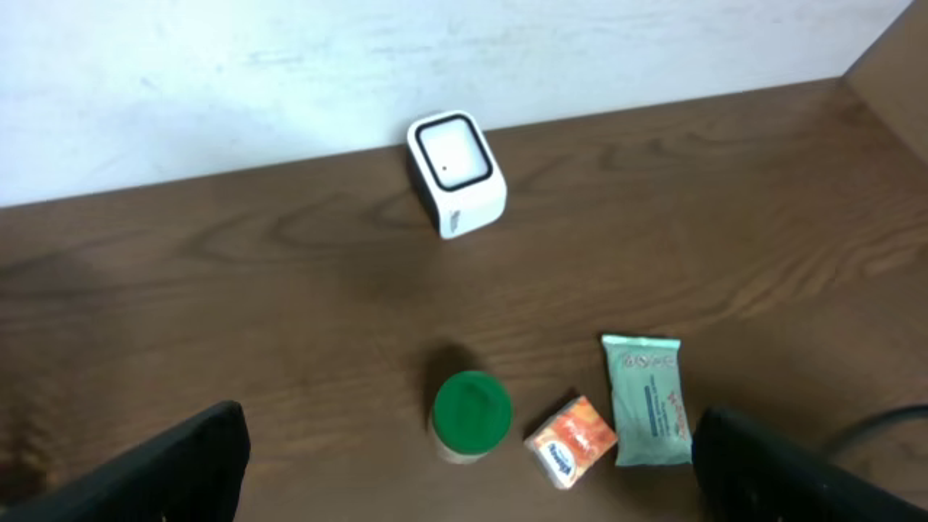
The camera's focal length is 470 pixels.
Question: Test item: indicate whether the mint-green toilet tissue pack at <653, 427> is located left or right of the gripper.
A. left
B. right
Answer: B

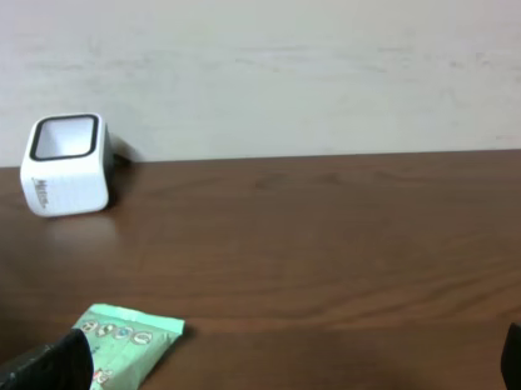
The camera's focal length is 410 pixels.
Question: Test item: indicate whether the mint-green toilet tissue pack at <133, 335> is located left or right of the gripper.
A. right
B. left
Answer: B

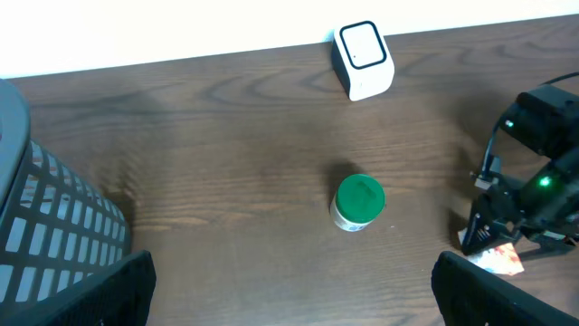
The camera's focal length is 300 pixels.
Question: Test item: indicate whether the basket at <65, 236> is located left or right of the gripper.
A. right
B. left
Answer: B

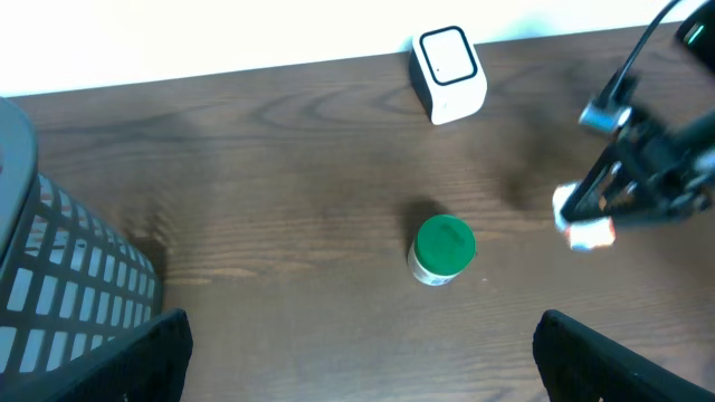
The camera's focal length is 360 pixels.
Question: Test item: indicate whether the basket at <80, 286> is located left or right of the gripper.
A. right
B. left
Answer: B

